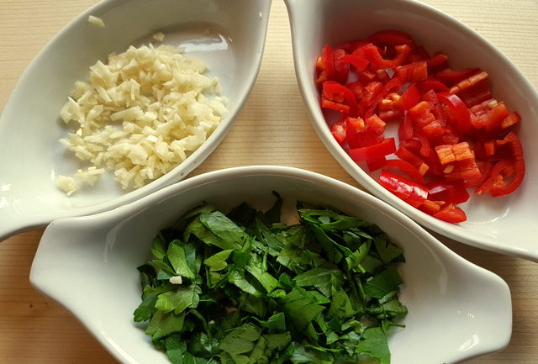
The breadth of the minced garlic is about 42 millimetres.
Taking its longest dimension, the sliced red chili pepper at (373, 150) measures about 15 millimetres.
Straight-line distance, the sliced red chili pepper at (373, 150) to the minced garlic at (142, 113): 76 millimetres.
